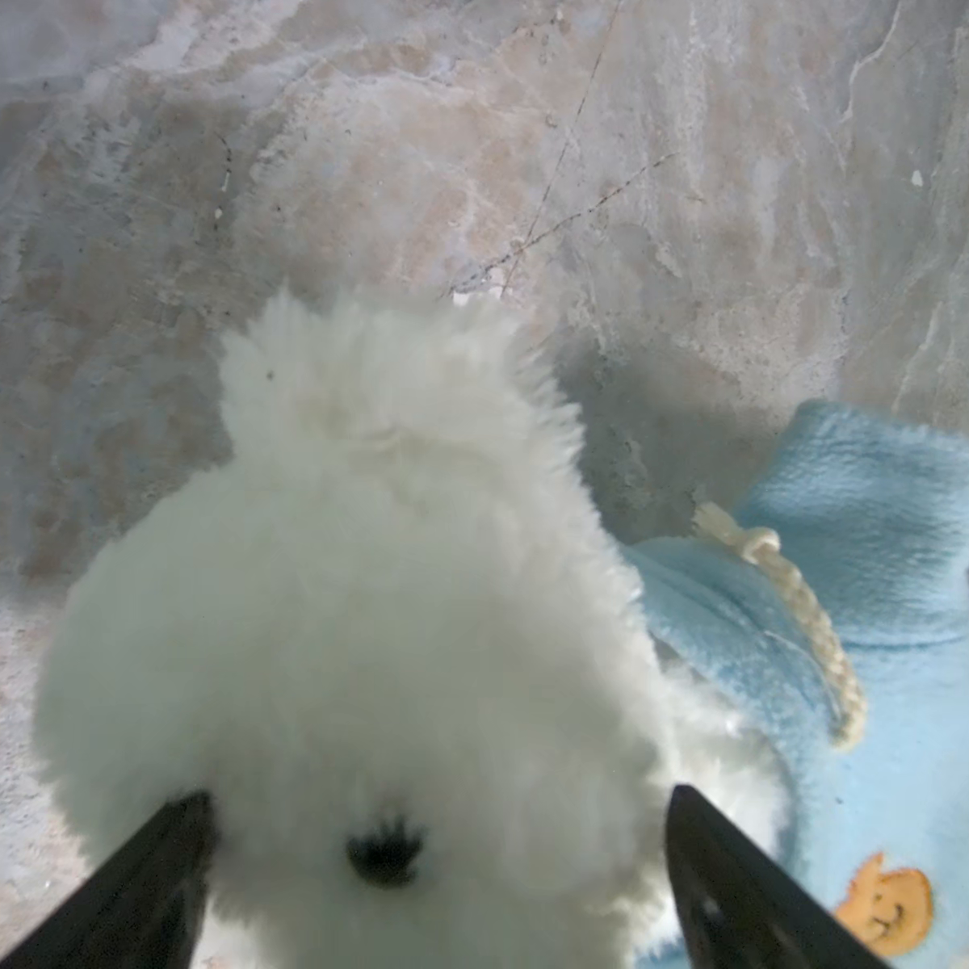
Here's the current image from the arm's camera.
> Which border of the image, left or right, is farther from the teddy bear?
left
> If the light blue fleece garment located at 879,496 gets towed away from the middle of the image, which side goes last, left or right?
left
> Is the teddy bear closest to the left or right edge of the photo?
right
